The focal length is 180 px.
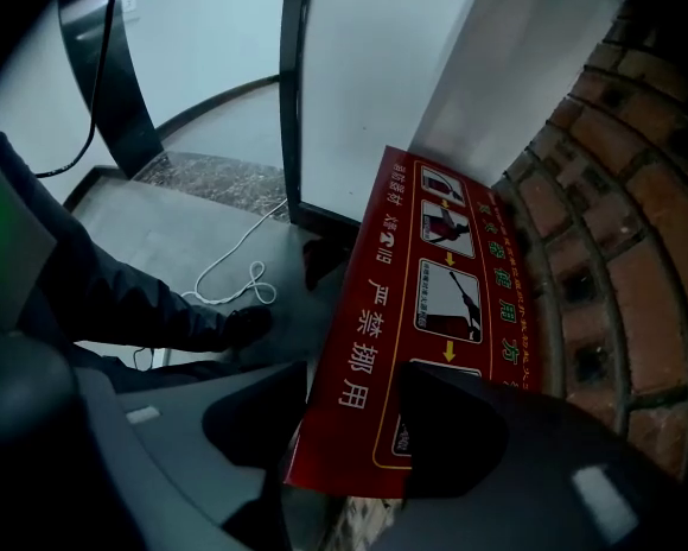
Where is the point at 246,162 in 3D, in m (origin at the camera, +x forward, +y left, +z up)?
(1.047, 0.684, 0.784)

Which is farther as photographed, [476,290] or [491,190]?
[491,190]

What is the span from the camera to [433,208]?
17.6 centimetres

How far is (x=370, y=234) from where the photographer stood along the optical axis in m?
0.15

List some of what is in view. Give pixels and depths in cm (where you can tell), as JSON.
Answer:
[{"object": "brick wall", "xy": [603, 273]}, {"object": "white cable", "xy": [235, 296]}, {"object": "red fire extinguisher box", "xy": [437, 296], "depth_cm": 13.0}]

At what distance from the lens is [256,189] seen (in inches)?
37.14

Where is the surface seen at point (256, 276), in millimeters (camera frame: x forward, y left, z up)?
(733, 375, -2)

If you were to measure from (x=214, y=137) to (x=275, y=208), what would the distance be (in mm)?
988

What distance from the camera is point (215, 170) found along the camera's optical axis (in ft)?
3.22

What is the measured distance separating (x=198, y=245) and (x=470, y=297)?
1039 millimetres

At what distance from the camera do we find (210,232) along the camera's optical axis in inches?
30.91

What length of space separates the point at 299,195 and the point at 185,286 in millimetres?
647

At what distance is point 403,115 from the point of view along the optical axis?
34.9 cm

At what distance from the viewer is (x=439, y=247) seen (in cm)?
15.2

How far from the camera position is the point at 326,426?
0.10 metres

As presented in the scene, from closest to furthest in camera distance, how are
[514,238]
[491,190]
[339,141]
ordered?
[514,238] → [491,190] → [339,141]

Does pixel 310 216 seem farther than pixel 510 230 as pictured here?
Yes

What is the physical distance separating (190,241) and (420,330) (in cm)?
106.0
